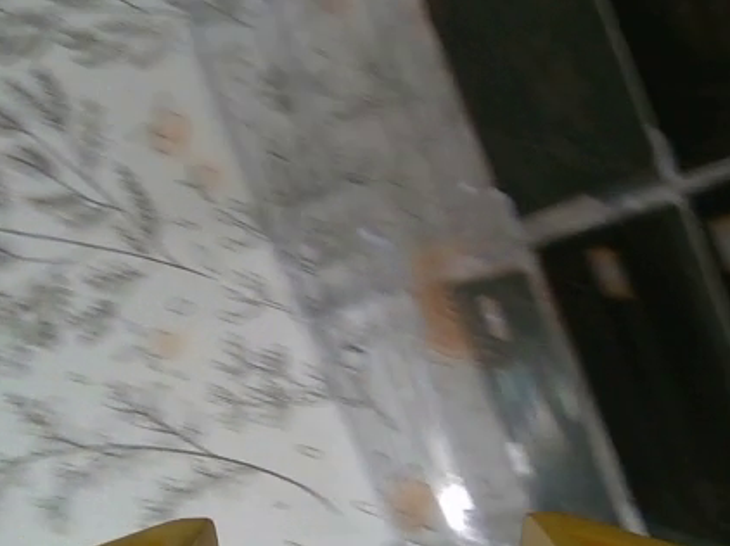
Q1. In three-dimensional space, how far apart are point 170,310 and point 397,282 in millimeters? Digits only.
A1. 73

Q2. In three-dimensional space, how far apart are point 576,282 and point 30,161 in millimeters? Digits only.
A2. 169

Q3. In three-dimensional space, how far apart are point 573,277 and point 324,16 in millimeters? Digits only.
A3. 118

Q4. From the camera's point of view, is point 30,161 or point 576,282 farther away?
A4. point 30,161

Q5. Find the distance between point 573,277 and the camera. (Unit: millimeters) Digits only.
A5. 161

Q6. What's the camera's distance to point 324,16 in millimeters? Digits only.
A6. 217

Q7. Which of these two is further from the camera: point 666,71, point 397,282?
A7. point 397,282

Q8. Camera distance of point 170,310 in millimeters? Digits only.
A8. 214

